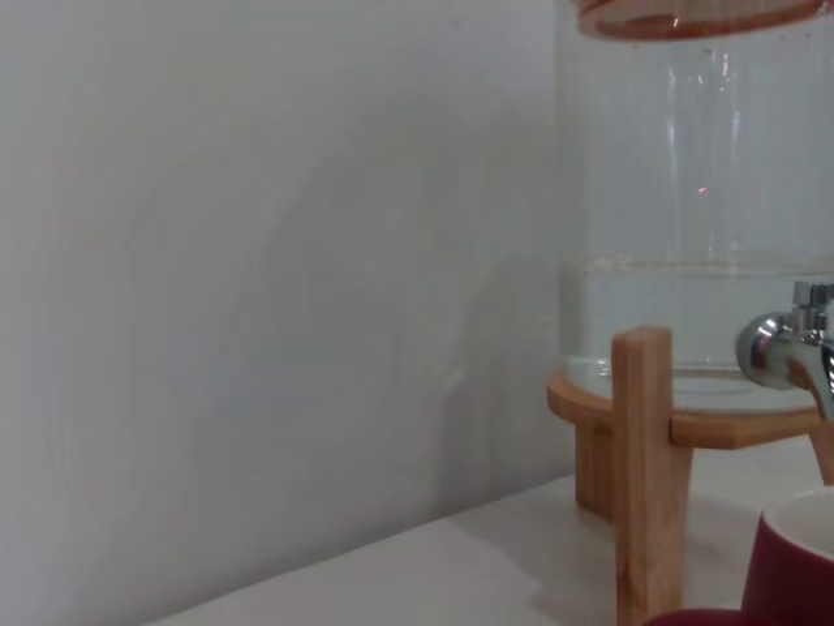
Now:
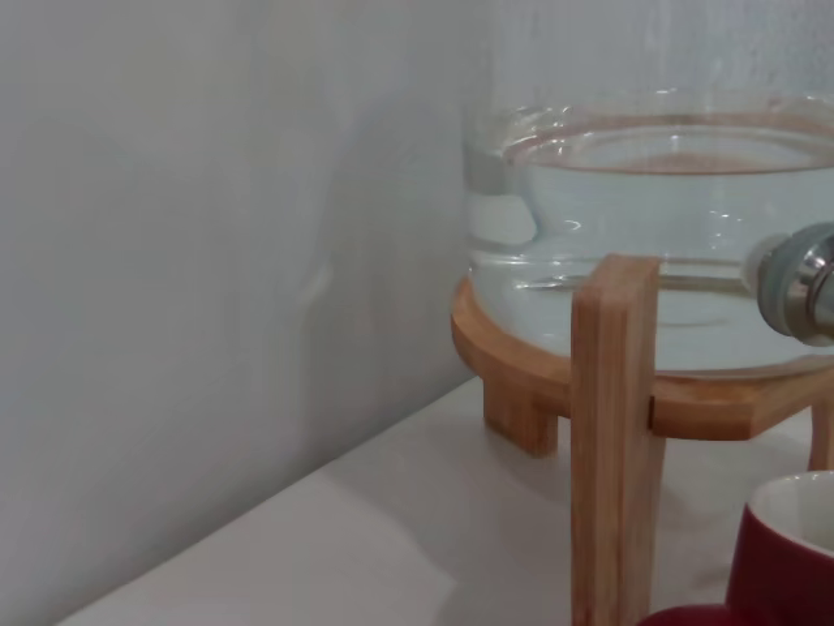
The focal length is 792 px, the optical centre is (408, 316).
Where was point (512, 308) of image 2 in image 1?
[586, 372]
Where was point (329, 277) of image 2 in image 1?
[463, 374]
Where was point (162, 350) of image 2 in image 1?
[350, 404]
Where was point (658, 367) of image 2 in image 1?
[677, 404]
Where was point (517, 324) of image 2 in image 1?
[589, 382]
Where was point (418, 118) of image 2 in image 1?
[535, 271]
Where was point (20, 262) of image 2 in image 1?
[279, 330]
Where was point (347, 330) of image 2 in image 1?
[473, 417]
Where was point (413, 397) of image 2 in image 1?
[521, 483]
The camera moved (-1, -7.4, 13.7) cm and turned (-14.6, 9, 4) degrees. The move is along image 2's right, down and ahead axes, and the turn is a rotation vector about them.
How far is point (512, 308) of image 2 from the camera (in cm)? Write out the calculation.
Match in image 1: (586, 372)
Lens distortion: small
Without the rotation = (586, 372) rotated by (14.6, -9, -4) degrees = (456, 161)
Parallax in y = 161 - 308 = -147 px
Pixels from centre = 161 - 316 = -155 px
Depth = (focal length × move down - pixels from centre × move ahead) / parallax = (792 × (-7.4) - (-155) × 13.7) / (-147) = (-5860.8 - (-2123.5)) / (-147) = -3737.3 / (-147) = 25.4 cm
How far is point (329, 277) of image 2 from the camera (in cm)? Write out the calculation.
Match in image 1: (463, 374)
Lens distortion: small
Without the rotation = (463, 374) rotated by (14.6, -9, -4) degrees = (334, 171)
Parallax in y = 171 - 277 = -106 px
Pixels from centre = 171 - 316 = -145 px
Depth = (focal length × move down - pixels from centre × move ahead) / parallax = (792 × (-7.4) - (-145) × 13.7) / (-106) = (-5860.8 - (-1986.5)) / (-106) = -3874.3 / (-106) = 36.6 cm
